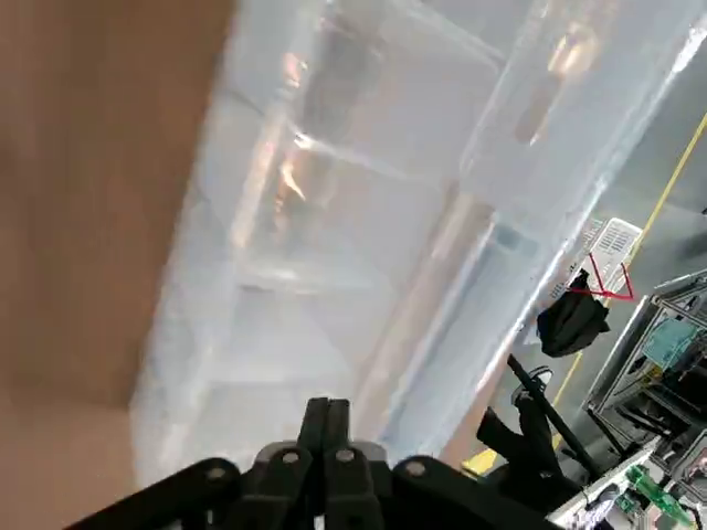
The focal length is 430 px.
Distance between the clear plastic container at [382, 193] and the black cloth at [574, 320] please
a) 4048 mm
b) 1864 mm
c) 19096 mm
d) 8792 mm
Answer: b)
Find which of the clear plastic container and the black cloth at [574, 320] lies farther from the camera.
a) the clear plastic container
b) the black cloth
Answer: b)
